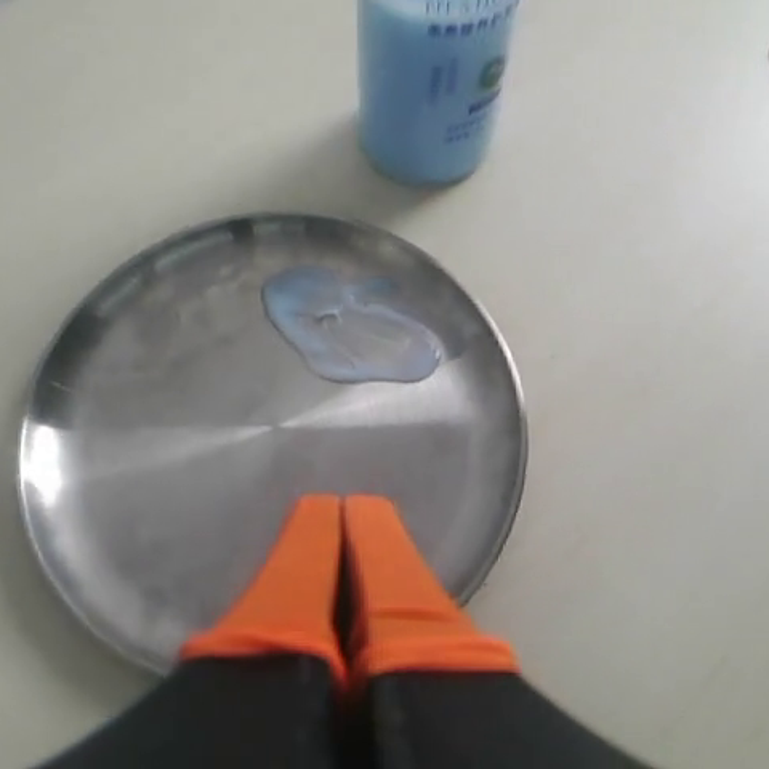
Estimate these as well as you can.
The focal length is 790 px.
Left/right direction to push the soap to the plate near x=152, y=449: left.
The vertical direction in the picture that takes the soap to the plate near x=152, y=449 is down.
